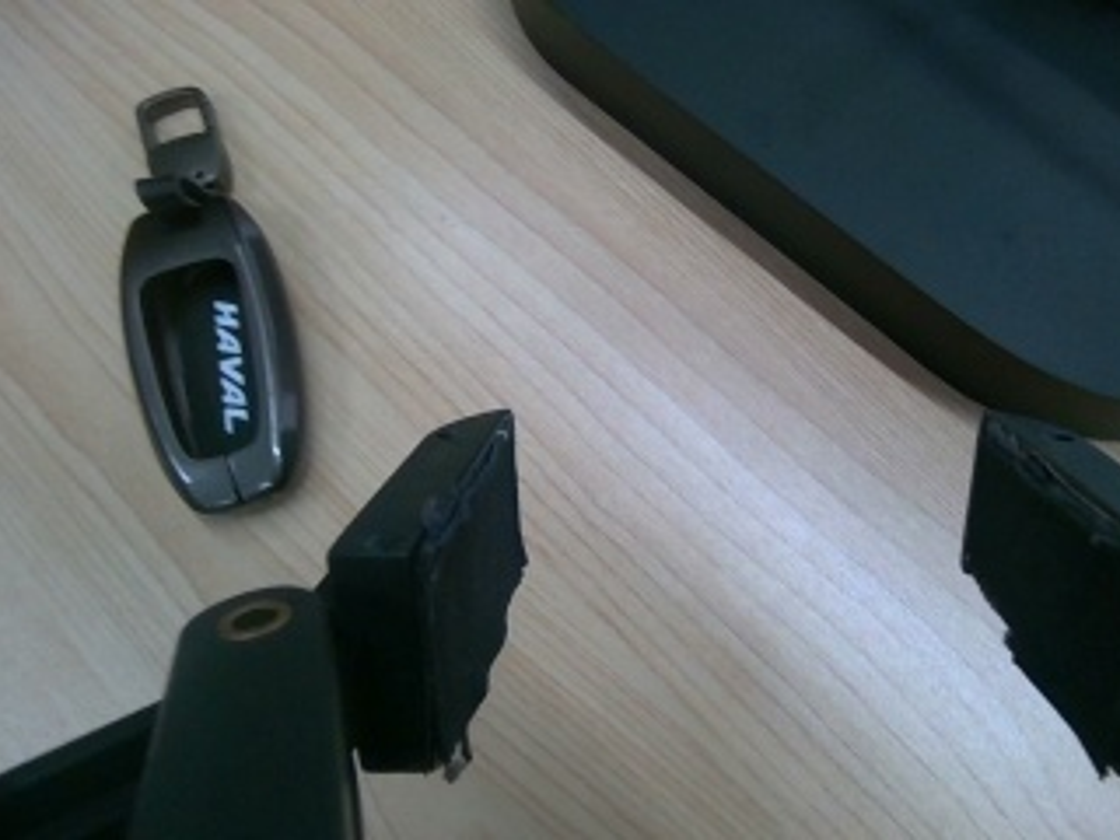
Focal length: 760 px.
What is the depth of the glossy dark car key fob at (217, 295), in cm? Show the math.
Actual size ≈ 3.9 cm
Edge pixels: (123, 316), (277, 282)
Apparent size = √((277 - 123)² + (316 - 282)²) = 158 px
Distance = focal length × actual size / apparent size = 760 × 3.9 / 158 = 18.8 cm
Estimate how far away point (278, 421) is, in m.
0.191
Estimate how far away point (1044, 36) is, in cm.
25.0
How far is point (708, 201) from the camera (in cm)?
23.0
